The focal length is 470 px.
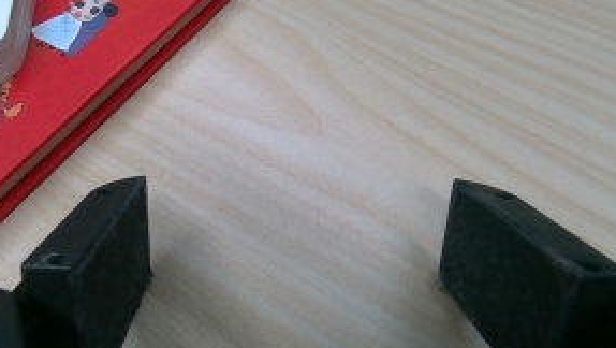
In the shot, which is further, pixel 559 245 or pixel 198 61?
pixel 198 61

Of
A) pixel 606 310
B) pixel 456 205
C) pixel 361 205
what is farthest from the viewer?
pixel 361 205

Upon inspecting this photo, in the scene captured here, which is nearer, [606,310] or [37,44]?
[606,310]

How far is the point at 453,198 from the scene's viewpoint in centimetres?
9.2

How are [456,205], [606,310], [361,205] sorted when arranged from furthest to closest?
[361,205] → [456,205] → [606,310]

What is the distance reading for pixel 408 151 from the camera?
0.124 m

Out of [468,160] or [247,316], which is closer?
[247,316]

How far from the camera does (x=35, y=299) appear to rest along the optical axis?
0.057 m

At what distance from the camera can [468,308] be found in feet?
0.316

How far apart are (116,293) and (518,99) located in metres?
0.117

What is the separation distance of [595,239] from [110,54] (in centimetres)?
12.6

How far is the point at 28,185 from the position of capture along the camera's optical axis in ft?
0.341

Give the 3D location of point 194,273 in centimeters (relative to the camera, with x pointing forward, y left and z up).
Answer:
(10.1, 2.5, -2.2)

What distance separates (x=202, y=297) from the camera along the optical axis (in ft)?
0.322

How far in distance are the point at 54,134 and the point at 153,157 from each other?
0.94 inches

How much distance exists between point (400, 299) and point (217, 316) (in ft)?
0.129

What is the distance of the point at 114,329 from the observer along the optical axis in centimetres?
7.0

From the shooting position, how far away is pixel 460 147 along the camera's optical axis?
0.127 metres

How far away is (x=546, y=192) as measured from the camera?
0.400 ft

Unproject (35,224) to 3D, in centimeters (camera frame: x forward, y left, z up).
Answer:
(10.1, 6.4, -1.2)

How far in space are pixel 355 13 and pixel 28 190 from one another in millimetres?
107

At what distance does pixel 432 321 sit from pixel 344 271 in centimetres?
2.1

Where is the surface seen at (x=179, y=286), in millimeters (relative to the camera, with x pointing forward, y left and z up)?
(99, 28, -25)
